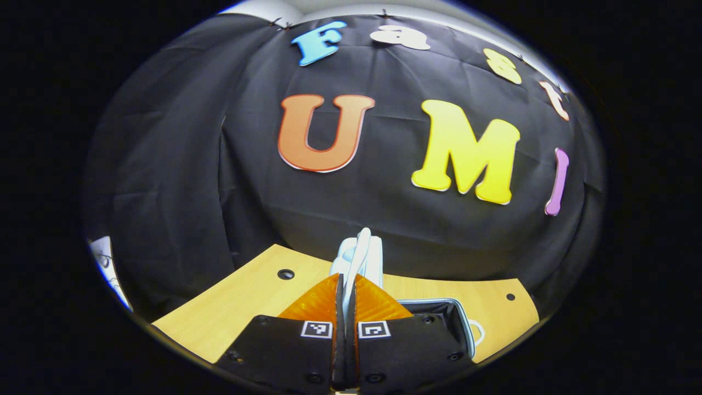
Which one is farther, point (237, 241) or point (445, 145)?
point (237, 241)

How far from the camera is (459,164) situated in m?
0.395

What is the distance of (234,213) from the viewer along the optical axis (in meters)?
0.575

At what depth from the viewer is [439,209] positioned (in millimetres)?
435

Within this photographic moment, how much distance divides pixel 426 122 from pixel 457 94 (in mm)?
169

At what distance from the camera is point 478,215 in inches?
16.09

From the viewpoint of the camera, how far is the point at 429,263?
48.0 centimetres

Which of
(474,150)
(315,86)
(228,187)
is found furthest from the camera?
(228,187)

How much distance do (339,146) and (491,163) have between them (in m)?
0.451

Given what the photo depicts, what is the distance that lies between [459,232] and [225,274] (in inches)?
35.80

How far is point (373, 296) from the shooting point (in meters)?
0.101

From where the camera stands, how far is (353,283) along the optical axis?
0.394 ft

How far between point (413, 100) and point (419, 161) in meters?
0.207

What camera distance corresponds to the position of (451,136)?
0.385 metres

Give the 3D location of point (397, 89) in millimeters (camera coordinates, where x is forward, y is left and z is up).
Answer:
(396, -139, 364)

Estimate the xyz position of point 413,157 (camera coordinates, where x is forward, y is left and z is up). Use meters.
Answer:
(0.426, -0.167, 0.125)

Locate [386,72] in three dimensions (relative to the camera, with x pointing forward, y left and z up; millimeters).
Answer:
(390, -114, 447)

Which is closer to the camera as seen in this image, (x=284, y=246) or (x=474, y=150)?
(x=474, y=150)

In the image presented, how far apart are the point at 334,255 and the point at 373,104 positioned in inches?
21.32

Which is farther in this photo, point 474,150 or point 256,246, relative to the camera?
point 256,246

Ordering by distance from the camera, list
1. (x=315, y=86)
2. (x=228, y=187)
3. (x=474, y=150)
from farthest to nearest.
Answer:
(x=228, y=187) > (x=315, y=86) > (x=474, y=150)

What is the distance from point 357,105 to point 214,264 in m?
0.841

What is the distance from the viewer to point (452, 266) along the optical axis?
1.530ft
